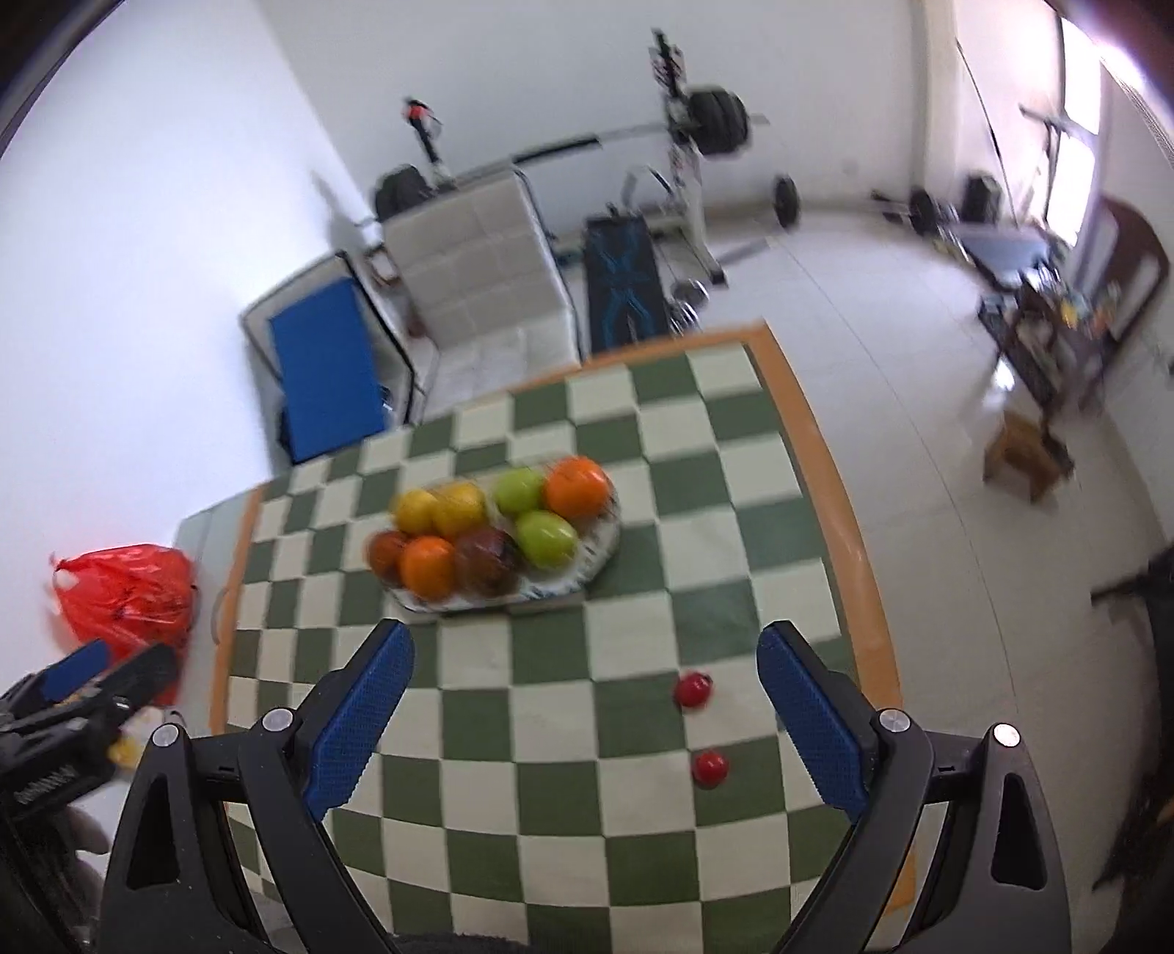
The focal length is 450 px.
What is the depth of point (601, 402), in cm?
54.9
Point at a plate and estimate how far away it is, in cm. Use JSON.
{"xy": [596, 534], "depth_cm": 43.4}
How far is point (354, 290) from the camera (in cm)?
94.5
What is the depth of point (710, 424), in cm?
49.4
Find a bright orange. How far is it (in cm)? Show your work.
Position in the image: (577, 488)
Edges: (549, 475), (606, 503)
Span in pixels = √((606 - 549)² + (503 - 475)²) = 64 px
True span ≈ 6.1 cm
Distance = focal length · true span / span in pixels = 450 · 6.1 / 64 = 42.9 cm
